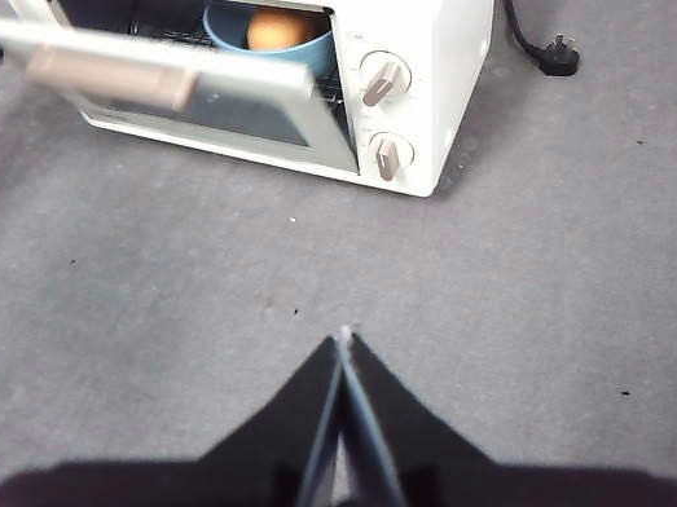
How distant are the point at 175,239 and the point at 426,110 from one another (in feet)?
0.846

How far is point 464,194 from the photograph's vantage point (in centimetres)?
52.2

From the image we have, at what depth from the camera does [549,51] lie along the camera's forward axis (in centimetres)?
59.2

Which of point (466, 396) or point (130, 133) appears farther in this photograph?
point (130, 133)

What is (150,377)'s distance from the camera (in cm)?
45.8

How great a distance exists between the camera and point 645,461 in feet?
1.256

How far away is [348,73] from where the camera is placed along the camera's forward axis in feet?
1.328

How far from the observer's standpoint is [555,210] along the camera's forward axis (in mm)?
500

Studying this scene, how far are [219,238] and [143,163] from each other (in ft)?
0.442

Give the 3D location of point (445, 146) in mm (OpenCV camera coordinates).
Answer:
(91, -91, 491)

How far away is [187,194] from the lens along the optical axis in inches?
22.06

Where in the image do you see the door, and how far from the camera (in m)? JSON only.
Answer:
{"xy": [136, 64], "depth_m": 0.400}

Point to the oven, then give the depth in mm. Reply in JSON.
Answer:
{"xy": [427, 5], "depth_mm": 350}

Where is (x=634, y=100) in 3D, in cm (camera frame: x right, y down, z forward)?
(28.7, -14.9, 55.9)

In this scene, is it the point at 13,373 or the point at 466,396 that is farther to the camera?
the point at 13,373

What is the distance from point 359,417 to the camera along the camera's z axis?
0.325ft

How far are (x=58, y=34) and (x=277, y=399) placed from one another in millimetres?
413

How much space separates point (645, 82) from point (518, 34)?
137 millimetres

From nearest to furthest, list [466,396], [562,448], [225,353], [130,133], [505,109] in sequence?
[562,448], [466,396], [225,353], [505,109], [130,133]
